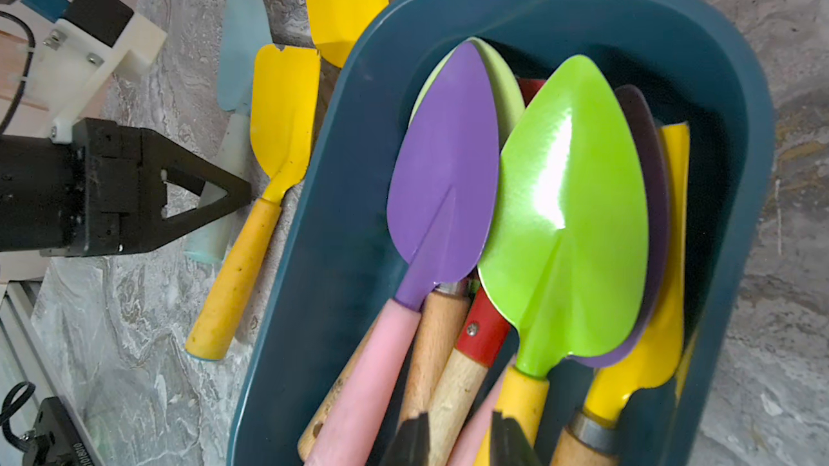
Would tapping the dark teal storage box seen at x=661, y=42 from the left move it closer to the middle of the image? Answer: No
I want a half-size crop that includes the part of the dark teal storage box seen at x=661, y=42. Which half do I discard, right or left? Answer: Left
